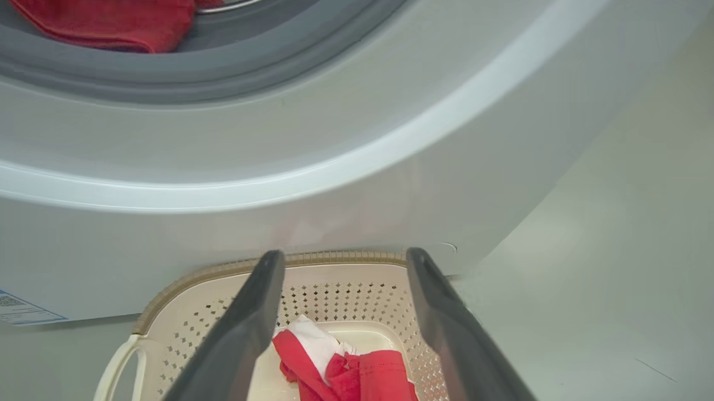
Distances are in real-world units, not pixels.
The straight-line distance between the spot at pixel (x=145, y=91) and the spot at pixel (x=252, y=74) is 5.6 cm.
Checking the spot at pixel (x=517, y=51) against the spot at pixel (x=88, y=386), the farther from the camera turns out to be the spot at pixel (x=88, y=386).
The spot at pixel (x=252, y=74) sits 16.7 cm from the camera.
Along the camera's viewing axis, the spot at pixel (x=38, y=101) is 15.2 cm out.
In this image, the depth of the spot at pixel (x=145, y=91) is roughly 16.1 cm.
The range from the camera to the spot at pixel (x=514, y=48) is 16.4 cm.
